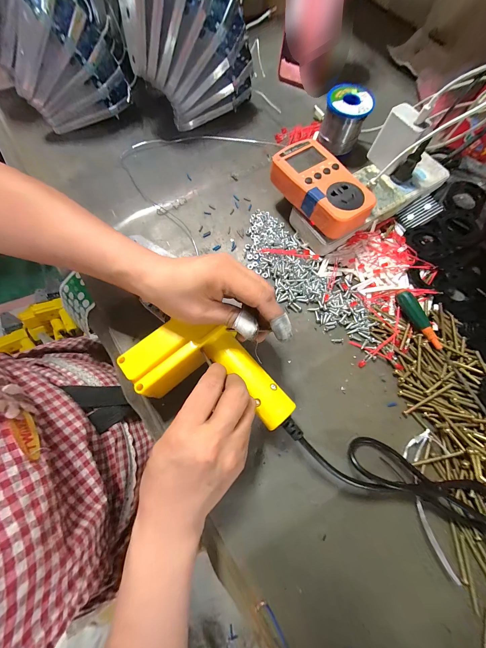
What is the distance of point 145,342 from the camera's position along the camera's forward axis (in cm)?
22.2

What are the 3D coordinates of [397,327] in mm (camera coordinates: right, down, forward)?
(184, 5, 280)

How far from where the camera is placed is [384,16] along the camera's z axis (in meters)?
0.458

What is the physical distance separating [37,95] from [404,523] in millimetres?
692

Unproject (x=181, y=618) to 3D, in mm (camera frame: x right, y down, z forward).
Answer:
(-41, 197, 157)

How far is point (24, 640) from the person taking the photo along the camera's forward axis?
12.5 cm

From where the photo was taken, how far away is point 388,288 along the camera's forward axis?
291 millimetres

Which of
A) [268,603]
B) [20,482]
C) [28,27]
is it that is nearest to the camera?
[20,482]

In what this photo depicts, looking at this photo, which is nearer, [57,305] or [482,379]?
[482,379]

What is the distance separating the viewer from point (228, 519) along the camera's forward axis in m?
0.222

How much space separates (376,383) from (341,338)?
0.063 metres

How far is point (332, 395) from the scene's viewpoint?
0.260 m

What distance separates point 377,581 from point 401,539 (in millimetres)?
44

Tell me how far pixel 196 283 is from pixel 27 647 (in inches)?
8.92

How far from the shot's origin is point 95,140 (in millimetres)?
366

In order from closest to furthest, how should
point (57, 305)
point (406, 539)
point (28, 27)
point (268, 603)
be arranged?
point (268, 603), point (406, 539), point (28, 27), point (57, 305)

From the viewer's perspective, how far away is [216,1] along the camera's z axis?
0.285 metres

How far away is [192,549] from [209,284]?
194mm

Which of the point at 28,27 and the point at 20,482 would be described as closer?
the point at 20,482

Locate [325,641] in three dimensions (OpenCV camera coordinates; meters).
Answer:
(0.071, 0.275, 0.203)

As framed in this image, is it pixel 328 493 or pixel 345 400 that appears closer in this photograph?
pixel 328 493

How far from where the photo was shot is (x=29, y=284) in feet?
3.849

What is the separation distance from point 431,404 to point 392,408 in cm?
3.9
